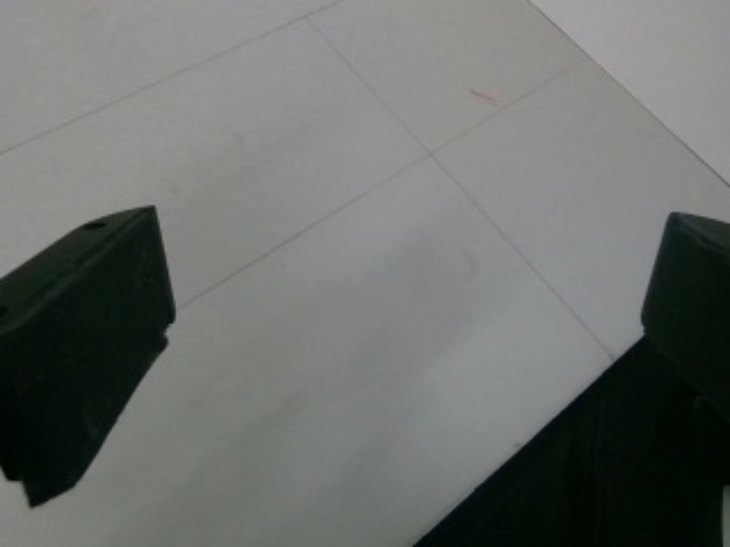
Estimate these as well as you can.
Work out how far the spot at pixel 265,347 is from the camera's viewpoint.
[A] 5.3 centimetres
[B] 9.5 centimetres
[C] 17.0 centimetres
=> C
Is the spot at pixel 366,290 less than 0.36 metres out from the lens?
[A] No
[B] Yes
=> B
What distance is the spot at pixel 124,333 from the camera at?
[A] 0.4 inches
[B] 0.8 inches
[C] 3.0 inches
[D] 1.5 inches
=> C
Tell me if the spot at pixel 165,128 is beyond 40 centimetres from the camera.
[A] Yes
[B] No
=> B
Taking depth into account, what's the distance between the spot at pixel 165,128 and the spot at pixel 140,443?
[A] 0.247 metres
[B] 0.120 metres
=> B
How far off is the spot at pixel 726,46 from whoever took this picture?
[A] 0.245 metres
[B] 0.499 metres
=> A
